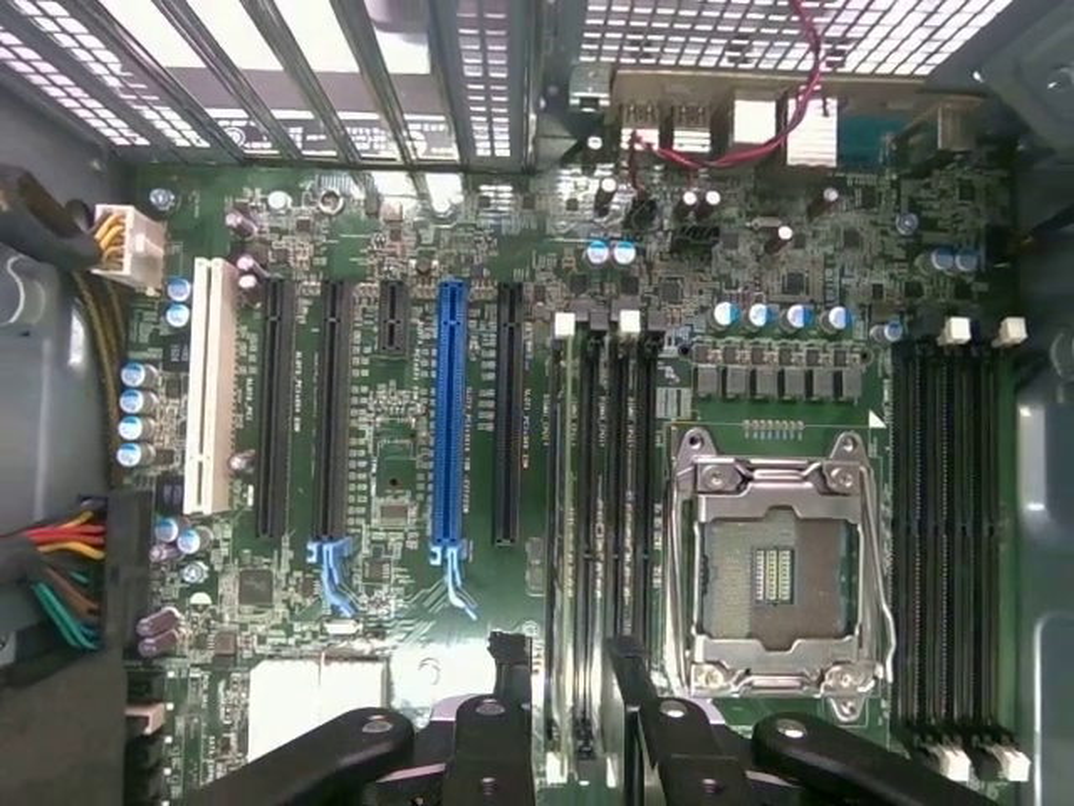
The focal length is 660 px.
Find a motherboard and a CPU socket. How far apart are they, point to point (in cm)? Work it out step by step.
Motherboard: pixel (568, 407), depth ≈ 22.2 cm
CPU socket: pixel (777, 608), depth ≈ 23.4 cm
Offset across the image ≈ 10.4 cm
Depth offset = 23.4 - 22.2 = 1.2 cm
Straight-line distance = √(offset across the image² + depth offset²) = √(10.4² + 1.2²) = 10.5 cm
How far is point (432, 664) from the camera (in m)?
0.232
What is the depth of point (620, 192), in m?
0.240
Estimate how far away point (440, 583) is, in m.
0.233
